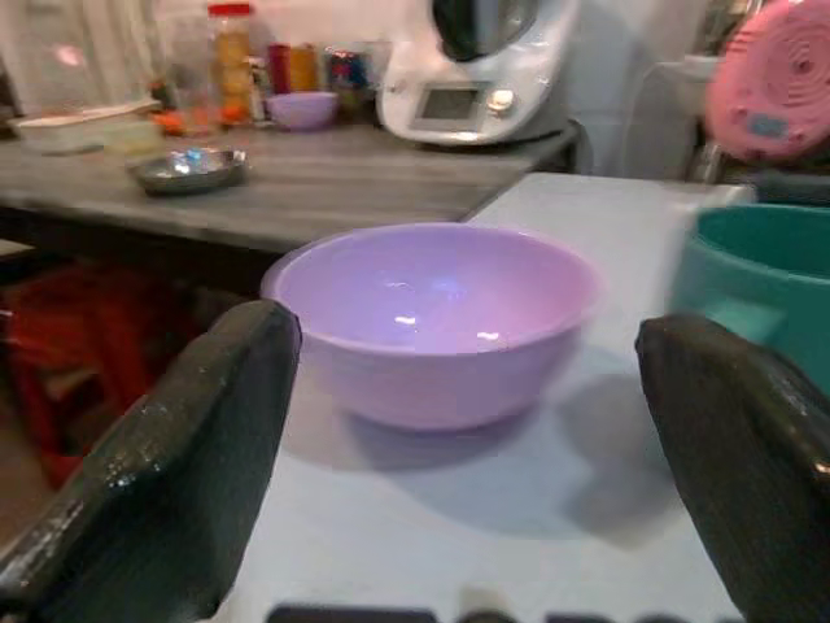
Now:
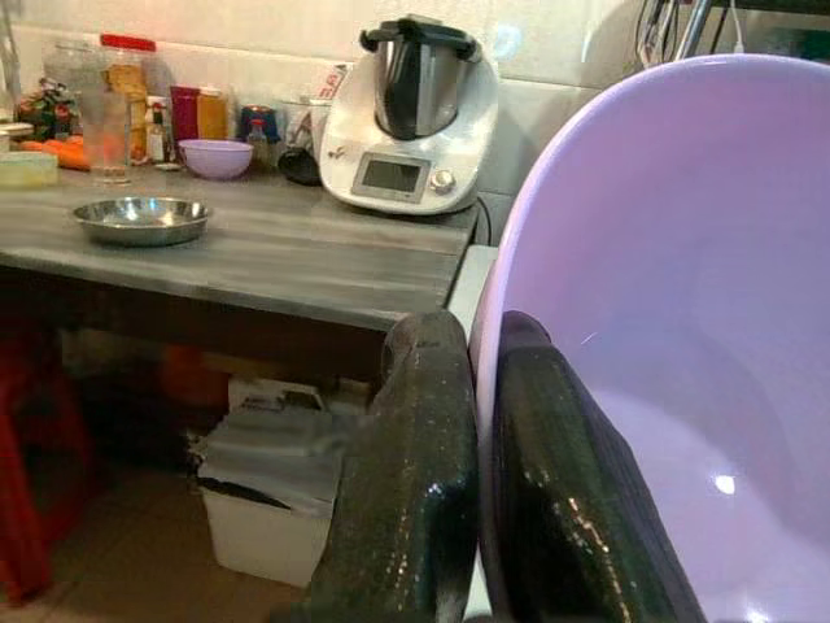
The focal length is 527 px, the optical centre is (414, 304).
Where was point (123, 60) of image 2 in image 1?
[228, 27]
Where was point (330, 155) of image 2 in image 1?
[390, 90]
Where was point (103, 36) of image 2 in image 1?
[210, 8]
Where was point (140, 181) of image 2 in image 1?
[230, 139]
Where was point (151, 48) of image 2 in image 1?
[249, 12]
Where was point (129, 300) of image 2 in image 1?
[157, 244]
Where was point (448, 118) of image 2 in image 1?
[519, 28]
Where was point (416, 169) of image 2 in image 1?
[476, 93]
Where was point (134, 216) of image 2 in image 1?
[182, 167]
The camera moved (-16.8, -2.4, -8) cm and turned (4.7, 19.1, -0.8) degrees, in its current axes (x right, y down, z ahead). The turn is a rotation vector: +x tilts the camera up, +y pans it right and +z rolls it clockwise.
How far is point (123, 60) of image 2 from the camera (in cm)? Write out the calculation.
Match in image 1: (228, 27)
Lens distortion: small
Corrected for the turn = (228, 27) rotated by (-4.7, -19.1, 0.8) degrees = (14, 28)
Parallax in x = 14 - 123 = -109 px
Pixels from centre = 14 - 414 = -400 px
Depth = (focal length · move right - pixels from centre · move ahead) / parallax = (527 · (-16.8) - (-400) · (-8)) / (-109) = (-8853.6 - 3200) / (-109) = -12053.6 / (-109) = 110.6 cm
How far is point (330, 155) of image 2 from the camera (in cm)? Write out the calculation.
Match in image 1: (390, 90)
Lens distortion: small
Corrected for the turn = (390, 90) rotated by (-4.7, -19.1, 0.8) degrees = (211, 124)
Parallax in x = 211 - 330 = -119 px
Pixels from centre = 211 - 414 = -203 px
Depth = (focal length · move right - pixels from centre · move ahead) / parallax = (527 · (-16.8) - (-203) · (-8)) / (-119) = (-8853.6 - 1624) / (-119) = -10477.6 / (-119) = 88.0 cm
